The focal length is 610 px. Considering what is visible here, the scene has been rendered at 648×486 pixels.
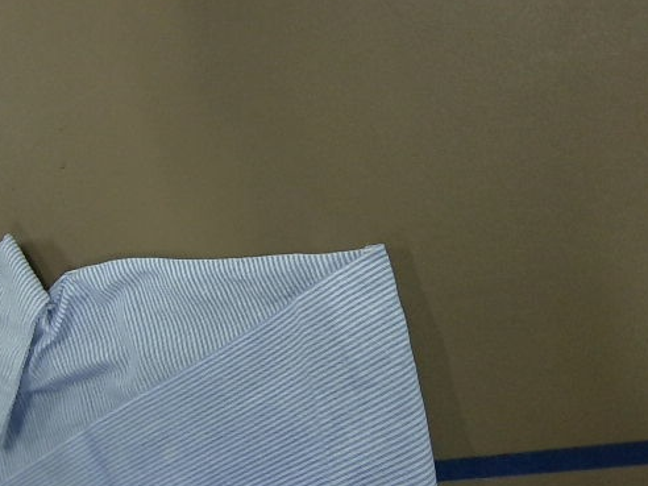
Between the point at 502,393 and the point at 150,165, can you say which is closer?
the point at 502,393

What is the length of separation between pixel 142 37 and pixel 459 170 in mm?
175

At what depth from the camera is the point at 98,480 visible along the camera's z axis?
324 millimetres

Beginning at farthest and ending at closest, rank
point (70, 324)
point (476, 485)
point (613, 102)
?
point (70, 324)
point (476, 485)
point (613, 102)

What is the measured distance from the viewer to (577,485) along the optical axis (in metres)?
0.261

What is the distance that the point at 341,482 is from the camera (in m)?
0.283

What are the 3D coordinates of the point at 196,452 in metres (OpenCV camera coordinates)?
(-0.064, 0.106, 0.306)

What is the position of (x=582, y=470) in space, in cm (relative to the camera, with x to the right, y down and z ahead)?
(10.7, 9.5, 26.0)

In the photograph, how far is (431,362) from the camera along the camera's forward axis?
27.6 cm

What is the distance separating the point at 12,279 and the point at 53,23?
0.143 m

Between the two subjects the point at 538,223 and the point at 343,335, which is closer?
the point at 538,223

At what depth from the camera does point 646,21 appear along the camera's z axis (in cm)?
24.6

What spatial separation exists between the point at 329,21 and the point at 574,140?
0.391ft

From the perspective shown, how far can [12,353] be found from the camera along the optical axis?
0.327 m

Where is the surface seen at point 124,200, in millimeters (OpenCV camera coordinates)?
(-106, -22, 317)

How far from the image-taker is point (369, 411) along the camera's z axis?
279mm

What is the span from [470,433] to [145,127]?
217mm

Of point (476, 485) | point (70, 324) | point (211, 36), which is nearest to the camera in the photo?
point (476, 485)

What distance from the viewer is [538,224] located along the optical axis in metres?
0.261

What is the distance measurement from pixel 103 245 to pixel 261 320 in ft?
0.324

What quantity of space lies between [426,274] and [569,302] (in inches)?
2.33

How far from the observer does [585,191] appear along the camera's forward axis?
255 millimetres
